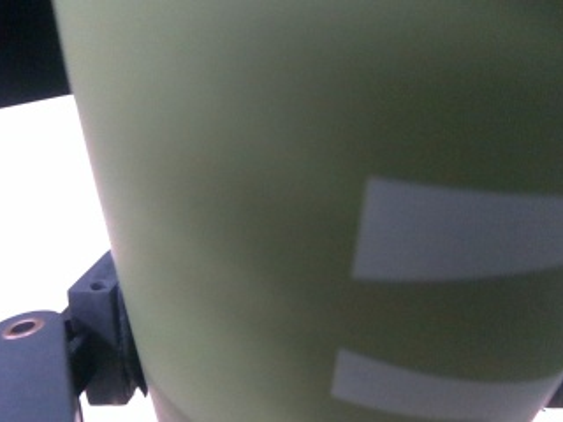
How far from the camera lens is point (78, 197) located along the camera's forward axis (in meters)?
0.293

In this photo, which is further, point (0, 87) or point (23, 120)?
point (0, 87)

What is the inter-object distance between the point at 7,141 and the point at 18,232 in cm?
17.8

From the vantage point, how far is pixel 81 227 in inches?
10.29

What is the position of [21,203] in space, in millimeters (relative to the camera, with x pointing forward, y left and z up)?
(285, 194, 6)

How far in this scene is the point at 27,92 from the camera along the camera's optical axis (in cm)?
50.8

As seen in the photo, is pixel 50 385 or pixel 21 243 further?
pixel 21 243

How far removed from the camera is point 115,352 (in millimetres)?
73

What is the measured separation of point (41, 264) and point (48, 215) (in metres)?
0.056

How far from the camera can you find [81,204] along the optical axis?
0.936 feet

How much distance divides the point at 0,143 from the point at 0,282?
22.1cm

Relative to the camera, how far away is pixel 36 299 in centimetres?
20.5

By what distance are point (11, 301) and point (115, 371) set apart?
172 mm

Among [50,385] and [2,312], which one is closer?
[50,385]

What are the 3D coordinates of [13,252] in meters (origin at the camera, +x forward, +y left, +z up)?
(0.238, 0.168, -0.026)

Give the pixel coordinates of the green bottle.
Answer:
(365, 203)

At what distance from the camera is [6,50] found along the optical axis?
474 millimetres

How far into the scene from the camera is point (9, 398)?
0.053 m
